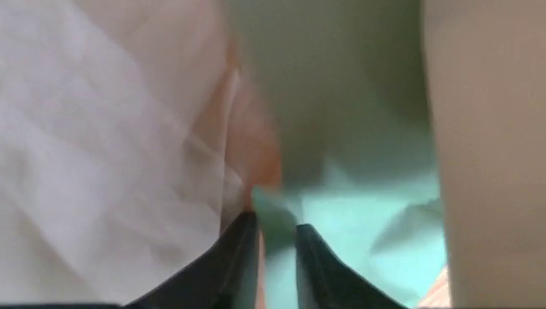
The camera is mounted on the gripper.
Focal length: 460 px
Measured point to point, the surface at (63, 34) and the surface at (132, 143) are 3.2 centimeters apart.
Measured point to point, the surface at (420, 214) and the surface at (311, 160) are 5.3 centimeters apart.
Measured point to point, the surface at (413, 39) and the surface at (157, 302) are 10.4 centimeters apart.
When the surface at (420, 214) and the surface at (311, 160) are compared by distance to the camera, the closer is the surface at (311, 160).
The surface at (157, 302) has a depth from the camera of 8.0 centimeters.
